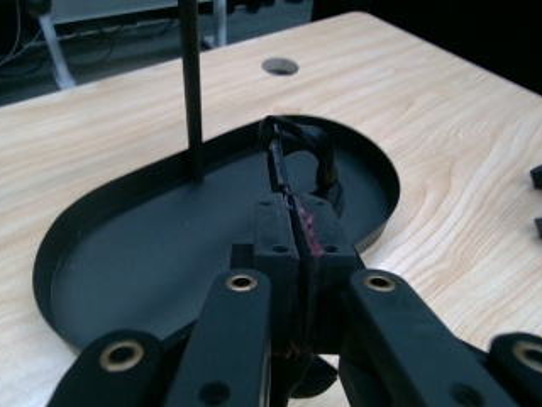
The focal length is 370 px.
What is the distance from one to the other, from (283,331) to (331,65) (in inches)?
19.01

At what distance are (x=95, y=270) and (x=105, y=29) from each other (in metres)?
1.932

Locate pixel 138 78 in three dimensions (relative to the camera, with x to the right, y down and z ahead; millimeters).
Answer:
(-163, -152, 440)

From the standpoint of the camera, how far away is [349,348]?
0.251 ft

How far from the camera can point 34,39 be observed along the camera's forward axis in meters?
1.571

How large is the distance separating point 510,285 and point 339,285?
27.7 centimetres

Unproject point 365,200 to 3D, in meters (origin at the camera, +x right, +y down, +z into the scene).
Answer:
(0.084, -0.002, 0.337)

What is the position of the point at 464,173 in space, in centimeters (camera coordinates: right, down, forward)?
(19.4, -3.0, 37.8)

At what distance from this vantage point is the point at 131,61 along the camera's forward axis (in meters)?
1.653

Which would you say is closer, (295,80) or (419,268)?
(419,268)

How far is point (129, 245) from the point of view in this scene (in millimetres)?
280

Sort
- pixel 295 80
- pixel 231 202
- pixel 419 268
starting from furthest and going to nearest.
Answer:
1. pixel 295 80
2. pixel 231 202
3. pixel 419 268

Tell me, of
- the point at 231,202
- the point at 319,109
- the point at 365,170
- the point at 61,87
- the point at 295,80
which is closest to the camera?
the point at 231,202

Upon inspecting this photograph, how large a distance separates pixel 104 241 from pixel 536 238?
36.3 cm

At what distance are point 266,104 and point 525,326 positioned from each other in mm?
319

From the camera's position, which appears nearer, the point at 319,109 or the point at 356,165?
the point at 356,165

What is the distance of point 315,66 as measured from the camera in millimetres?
499

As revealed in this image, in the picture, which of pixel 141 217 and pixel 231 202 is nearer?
pixel 141 217

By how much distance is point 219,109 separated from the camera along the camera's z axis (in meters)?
0.414

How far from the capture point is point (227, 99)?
429mm

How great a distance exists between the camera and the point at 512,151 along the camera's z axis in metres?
0.410

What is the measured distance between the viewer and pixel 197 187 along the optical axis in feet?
1.070

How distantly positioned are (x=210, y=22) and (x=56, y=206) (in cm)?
197.6
